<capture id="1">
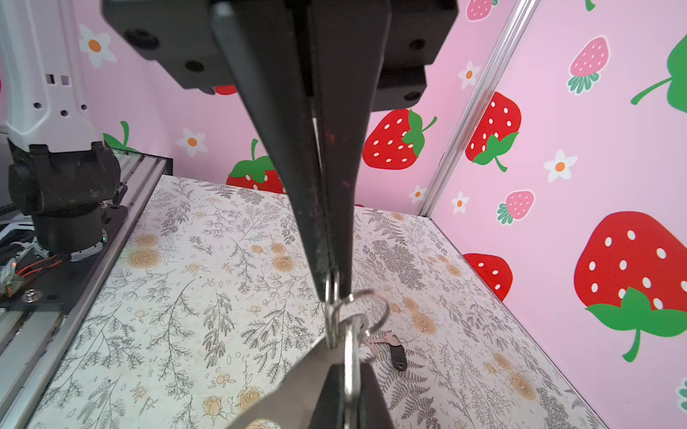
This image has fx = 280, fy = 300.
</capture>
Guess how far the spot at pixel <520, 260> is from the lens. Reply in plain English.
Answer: About 624 mm.
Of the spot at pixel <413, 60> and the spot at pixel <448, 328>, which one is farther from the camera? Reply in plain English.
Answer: Probably the spot at pixel <448, 328>.
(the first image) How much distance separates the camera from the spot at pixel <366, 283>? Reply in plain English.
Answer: Approximately 524 mm.
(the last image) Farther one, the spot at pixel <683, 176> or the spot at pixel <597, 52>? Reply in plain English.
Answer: I'd go with the spot at pixel <597, 52>.
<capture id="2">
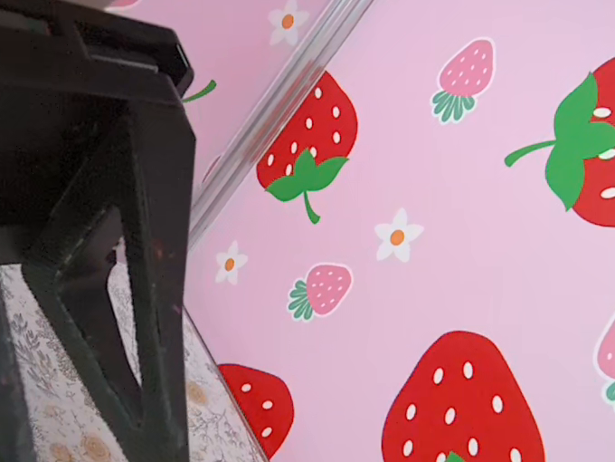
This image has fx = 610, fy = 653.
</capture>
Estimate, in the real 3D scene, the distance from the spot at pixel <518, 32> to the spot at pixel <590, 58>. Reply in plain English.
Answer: Roughly 91 mm.
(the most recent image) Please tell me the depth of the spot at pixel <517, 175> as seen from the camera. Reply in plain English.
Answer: Estimated at 689 mm.
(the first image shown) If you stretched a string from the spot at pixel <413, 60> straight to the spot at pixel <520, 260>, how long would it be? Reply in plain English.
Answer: It's about 653 mm.
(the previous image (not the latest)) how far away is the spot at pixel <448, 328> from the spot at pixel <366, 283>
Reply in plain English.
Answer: Estimated: 162 mm.
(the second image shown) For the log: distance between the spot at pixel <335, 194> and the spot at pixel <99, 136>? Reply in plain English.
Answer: Best guess: 686 mm.
